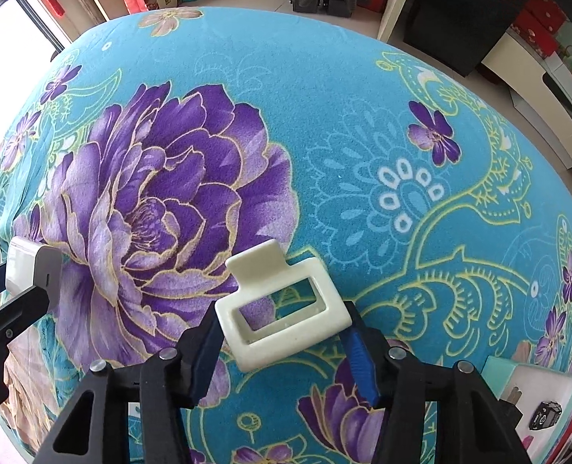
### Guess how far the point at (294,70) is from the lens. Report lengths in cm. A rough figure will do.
14 centimetres

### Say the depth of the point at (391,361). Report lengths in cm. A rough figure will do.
7 centimetres

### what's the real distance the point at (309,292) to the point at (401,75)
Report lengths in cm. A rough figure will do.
16 centimetres

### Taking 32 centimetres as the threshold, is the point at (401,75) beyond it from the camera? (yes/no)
no

